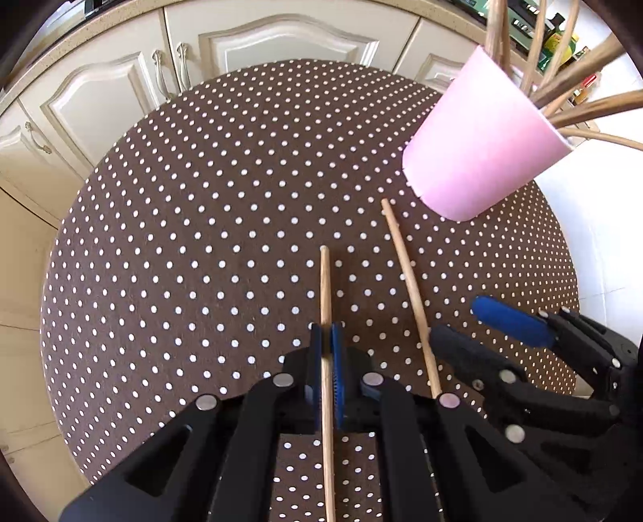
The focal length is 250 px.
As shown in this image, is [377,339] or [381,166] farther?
[381,166]

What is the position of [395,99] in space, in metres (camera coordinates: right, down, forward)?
(0.065, -0.154, 0.180)

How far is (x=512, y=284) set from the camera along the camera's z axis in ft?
0.528

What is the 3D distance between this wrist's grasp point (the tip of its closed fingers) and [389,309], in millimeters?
39

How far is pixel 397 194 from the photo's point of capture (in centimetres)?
15.4

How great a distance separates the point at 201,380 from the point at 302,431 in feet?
0.241

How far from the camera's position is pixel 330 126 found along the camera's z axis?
0.156 meters

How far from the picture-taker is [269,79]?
0.159 meters

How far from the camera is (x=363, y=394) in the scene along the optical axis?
72mm

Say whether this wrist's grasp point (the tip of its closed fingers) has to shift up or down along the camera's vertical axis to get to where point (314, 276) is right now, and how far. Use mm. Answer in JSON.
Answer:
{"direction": "up", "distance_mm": 31}

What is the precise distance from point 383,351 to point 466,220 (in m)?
0.115

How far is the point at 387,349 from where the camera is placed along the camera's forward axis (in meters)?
0.130

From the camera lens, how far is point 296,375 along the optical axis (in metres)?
0.079

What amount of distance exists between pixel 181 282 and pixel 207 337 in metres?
0.032

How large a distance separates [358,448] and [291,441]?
39 millimetres

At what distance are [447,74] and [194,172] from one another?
48.9cm

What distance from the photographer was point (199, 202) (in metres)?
0.127

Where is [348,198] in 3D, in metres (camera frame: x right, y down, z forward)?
(0.015, -0.043, 0.147)

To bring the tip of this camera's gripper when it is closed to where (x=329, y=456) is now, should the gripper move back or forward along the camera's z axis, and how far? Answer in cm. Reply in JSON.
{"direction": "back", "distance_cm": 2.6}

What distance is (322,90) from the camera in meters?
0.165

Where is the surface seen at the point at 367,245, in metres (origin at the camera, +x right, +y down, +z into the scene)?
(0.025, -0.014, 0.141)

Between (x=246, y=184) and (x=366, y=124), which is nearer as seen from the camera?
(x=246, y=184)

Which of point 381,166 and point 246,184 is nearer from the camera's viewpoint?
point 246,184

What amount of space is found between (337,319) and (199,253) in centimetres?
8.2

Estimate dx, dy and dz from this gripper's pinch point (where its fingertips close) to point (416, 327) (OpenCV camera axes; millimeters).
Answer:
(55, 0, 6)
